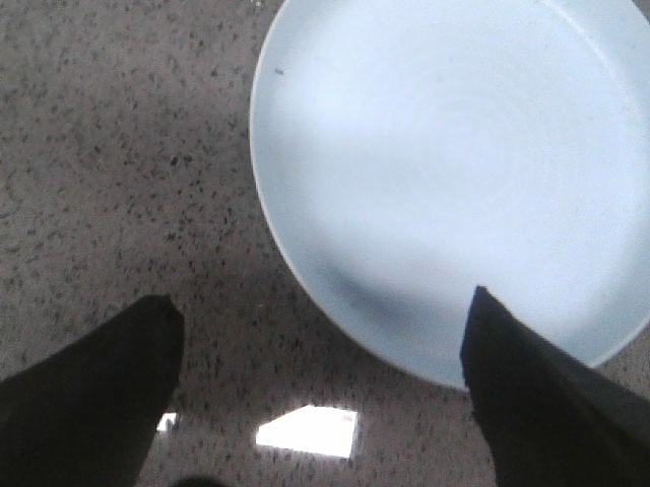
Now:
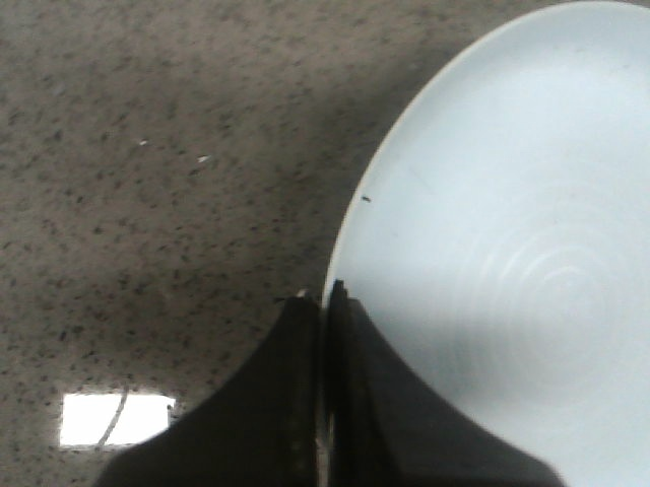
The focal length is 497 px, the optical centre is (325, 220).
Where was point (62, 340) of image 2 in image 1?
[171, 163]
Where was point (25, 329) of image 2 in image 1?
[141, 148]
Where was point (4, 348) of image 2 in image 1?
[120, 161]
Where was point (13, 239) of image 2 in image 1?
[140, 69]
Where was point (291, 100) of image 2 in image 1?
out of view
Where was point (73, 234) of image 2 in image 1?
[192, 75]
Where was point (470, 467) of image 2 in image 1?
on the gripper
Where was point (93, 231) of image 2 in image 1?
[210, 75]
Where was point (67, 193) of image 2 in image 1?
[191, 38]
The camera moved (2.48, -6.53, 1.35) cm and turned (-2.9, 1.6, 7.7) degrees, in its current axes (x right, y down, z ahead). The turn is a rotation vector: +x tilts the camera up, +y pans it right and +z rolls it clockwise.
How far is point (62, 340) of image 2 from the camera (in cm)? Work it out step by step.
Same point in image 1: (171, 163)
Lens distortion: small
With the camera's turn undone = (171, 163) rotated by (2.9, -1.6, -7.7) degrees = (147, 159)
Parallax in y = 159 - 340 = -181 px
Pixels from centre = 159 - 220 = -61 px
Depth = (focal length * move down - pixels from centre * move ahead) / parallax = (497 * (-6.53) - (-61) * 1.35) / (-181) = (-3245.41 - (-82.35)) / (-181) = -3163.06 / (-181) = 17.5 cm
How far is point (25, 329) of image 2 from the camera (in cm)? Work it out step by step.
Same point in image 1: (141, 148)
Lens distortion: small
With the camera's turn undone = (141, 148) rotated by (2.9, -1.6, -7.7) degrees = (114, 148)
Parallax in y = 148 - 329 = -181 px
Pixels from centre = 148 - 220 = -72 px
Depth = (focal length * move down - pixels from centre * move ahead) / parallax = (497 * (-6.53) - (-72) * 1.35) / (-181) = (-3245.41 - (-97.2)) / (-181) = -3148.21 / (-181) = 17.4 cm
